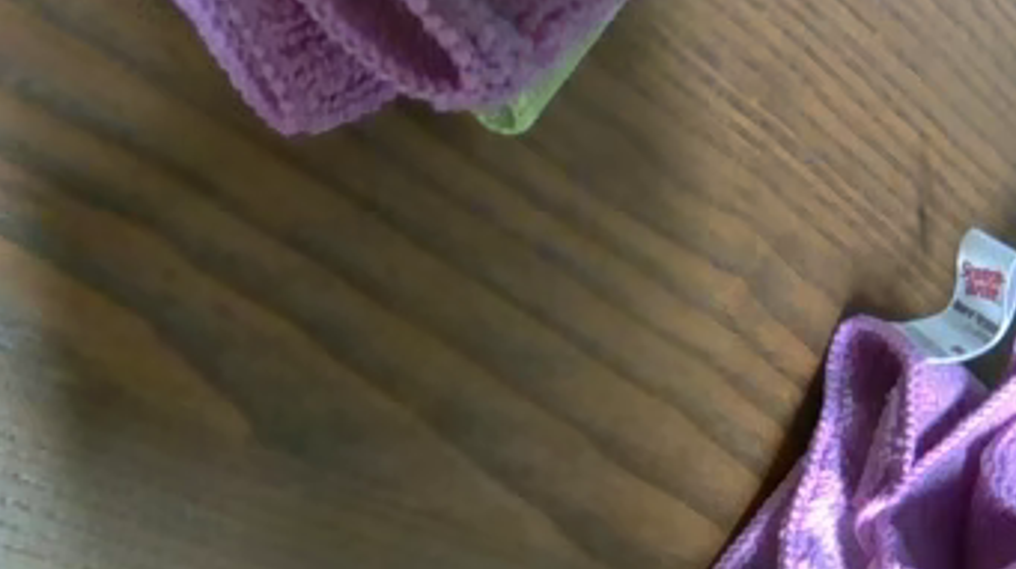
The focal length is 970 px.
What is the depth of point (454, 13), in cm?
12.2
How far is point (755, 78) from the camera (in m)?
0.214
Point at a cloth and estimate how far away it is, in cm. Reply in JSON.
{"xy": [990, 540], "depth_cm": 22.1}
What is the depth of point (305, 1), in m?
0.125
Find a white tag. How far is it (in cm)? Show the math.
Position in the image: (951, 335)
Edges: (930, 359), (1011, 249)
Apparent size = √((1011 − 930)² + (359 − 249)²) = 137 px
Real size ≈ 2.9 cm
Depth = focal length × real size / apparent size = 970 × 2.9 / 137 = 20.5 cm
